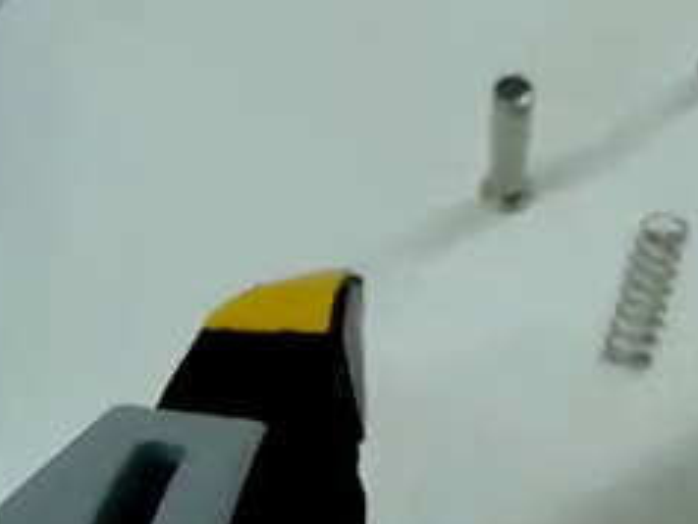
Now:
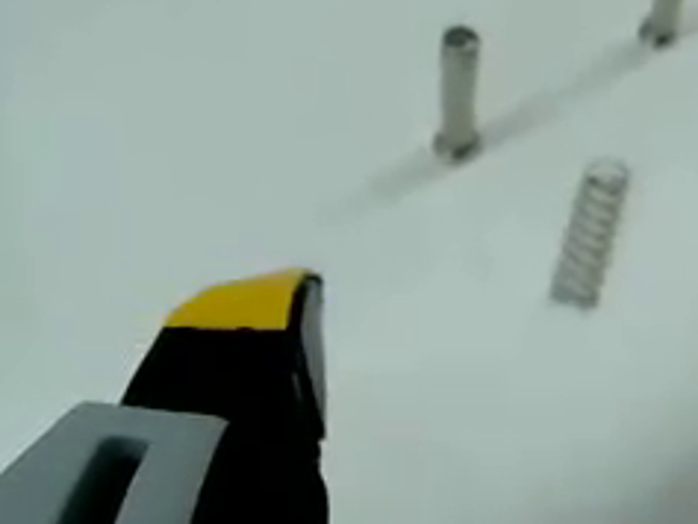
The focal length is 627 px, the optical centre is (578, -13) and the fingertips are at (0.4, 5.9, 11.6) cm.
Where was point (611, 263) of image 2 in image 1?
[666, 323]
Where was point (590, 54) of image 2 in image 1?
[647, 93]
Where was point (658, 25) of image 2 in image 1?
out of view
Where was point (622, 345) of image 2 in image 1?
[676, 408]
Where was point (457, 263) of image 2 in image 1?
[505, 321]
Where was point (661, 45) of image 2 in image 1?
out of view
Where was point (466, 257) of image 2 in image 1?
[516, 315]
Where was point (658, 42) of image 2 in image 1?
out of view
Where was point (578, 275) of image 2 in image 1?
[632, 336]
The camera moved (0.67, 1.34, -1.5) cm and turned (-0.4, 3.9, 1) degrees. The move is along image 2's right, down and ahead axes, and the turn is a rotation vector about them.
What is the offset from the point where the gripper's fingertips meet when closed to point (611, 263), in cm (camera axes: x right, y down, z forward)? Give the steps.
Same point in image 1: (666, 323)
Lens distortion: too large to triangulate
Depth by eye ≈ 19.8 cm
Right of the camera ≈ 1.1 cm
Down from the camera ≈ 9.4 cm
Offset = (right, down, depth) − fingertips = (1.1, 9.4, 19.8) − (0.4, 5.9, 11.6) = (0.7, 3.5, 8.2) cm
Between the fingers? no
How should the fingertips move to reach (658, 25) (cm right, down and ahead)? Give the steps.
Same point in image 1: out of view, so can't triangulate
Depth by eye ≈ 27.4 cm
Right of the camera = (x − centre x) × depth ÷ focal length = (658 − 578) × 27.4 ÷ 627 = 3.5 cm
Down from the camera = (y − centre y) × depth ÷ focal length = (25 − (-13)) × 27.4 ÷ 627 = 1.7 cm
Offset = (right, down, depth) − fingertips = (3.5, 1.7, 27.4) − (0.4, 5.9, 11.6) = (3.1, -4.2, 15.8) cm
Between the fingers? no
